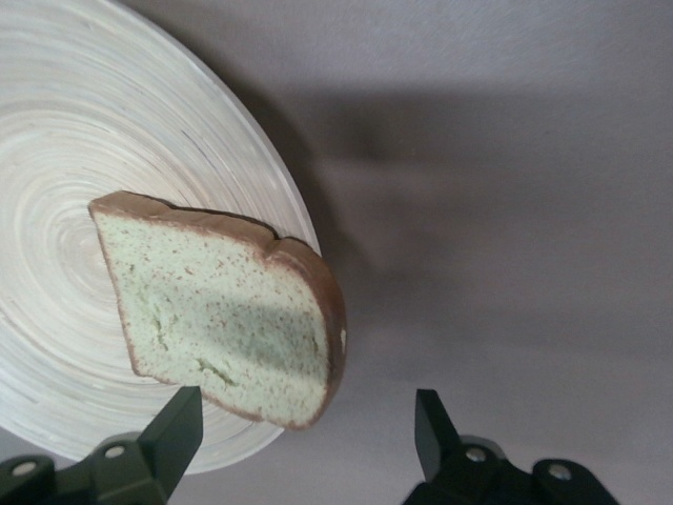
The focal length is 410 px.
Q1. What distance is the plate at (95, 158) from the robot's fingertips? (in inches)
A1. 6.9 inches.

Q2. Shift the hand to face the bread at (226, 321): how much over and up or down? (in inches)
A2. 1.8 inches left; 0.8 inches up.

Q3. How far to go forward till I'm level with the bread at (226, 321)? (in inches)
A3. 1.8 inches.

